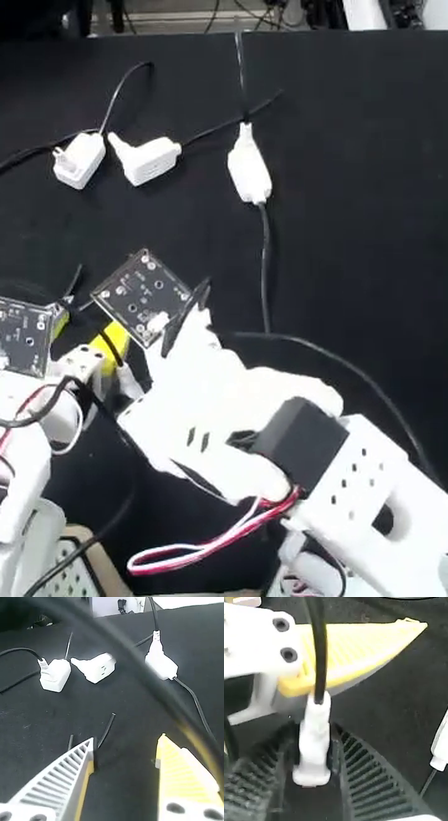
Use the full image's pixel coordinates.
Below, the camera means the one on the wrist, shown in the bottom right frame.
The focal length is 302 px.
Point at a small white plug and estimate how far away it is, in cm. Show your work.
Location: (311, 749)
Edges: (299, 739), (330, 739)
Size in the image = 330 - 299 = 31 px
Real size ≈ 1.2 cm
Depth = focal length · real size / size in the image = 302 · 1.2 / 31 = 11.7 cm
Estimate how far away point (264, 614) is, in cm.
9.4
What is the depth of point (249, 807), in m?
0.085
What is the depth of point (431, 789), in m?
0.226
